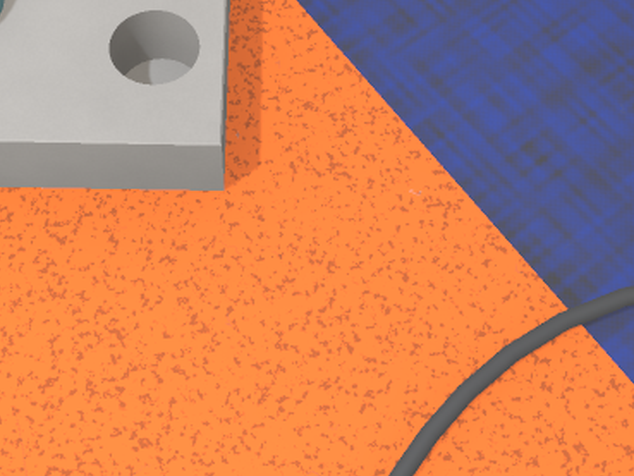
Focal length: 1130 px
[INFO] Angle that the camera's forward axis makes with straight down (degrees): 27
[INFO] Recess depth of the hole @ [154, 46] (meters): 0.021
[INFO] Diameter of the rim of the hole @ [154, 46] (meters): 0.024
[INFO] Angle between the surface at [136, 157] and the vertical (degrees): 0
